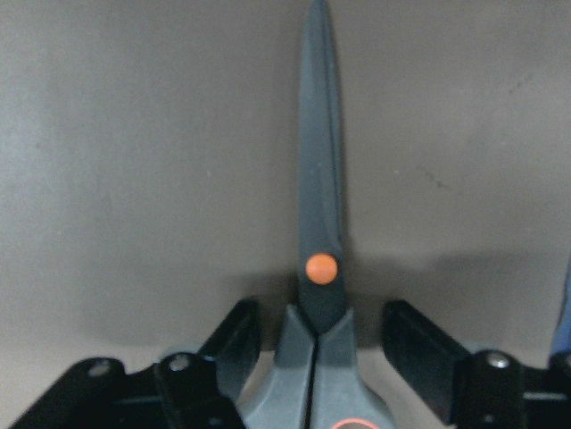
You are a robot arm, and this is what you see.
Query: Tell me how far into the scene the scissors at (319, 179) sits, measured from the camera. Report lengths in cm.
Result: 13.2 centimeters
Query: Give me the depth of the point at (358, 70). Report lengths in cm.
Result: 12.7 centimeters
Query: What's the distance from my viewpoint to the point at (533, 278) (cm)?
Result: 14.1 centimeters
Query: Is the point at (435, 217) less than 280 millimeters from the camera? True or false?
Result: True
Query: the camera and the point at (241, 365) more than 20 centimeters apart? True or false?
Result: False
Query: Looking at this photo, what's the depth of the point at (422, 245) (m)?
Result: 0.139 meters
